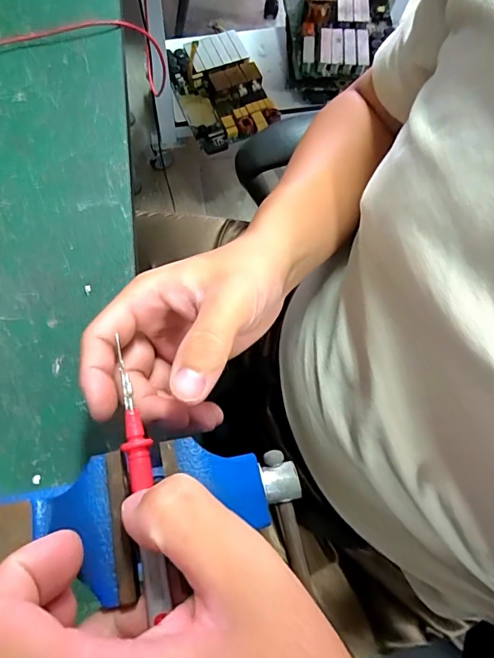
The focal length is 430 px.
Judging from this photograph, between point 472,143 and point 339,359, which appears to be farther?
point 339,359

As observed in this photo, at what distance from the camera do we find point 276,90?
103.0 cm

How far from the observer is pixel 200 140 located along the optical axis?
97.9cm

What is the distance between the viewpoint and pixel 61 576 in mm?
154

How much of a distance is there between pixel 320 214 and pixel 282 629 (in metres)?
0.237

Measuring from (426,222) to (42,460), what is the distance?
26.2 cm

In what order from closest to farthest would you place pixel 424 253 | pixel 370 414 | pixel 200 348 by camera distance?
pixel 200 348 → pixel 424 253 → pixel 370 414

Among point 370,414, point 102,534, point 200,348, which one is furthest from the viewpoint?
point 370,414

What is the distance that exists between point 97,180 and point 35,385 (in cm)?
16.1

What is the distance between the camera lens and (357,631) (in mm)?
428

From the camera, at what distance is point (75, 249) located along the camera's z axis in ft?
0.995

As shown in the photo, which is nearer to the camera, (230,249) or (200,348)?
(200,348)

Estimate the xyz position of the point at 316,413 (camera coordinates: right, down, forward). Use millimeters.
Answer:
(50, 60, 364)

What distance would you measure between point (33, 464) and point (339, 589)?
0.955 ft

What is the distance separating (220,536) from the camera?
0.483 ft

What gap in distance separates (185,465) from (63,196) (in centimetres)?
23.4

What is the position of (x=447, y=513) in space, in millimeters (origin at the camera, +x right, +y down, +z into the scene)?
(106, 96, 279)

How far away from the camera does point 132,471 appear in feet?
0.594

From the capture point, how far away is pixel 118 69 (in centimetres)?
34.3

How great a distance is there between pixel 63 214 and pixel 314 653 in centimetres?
29.1

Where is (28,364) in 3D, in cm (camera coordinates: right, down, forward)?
(-14.8, 2.2, 28.1)

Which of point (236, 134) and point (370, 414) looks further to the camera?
point (236, 134)

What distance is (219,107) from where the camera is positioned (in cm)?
103.3
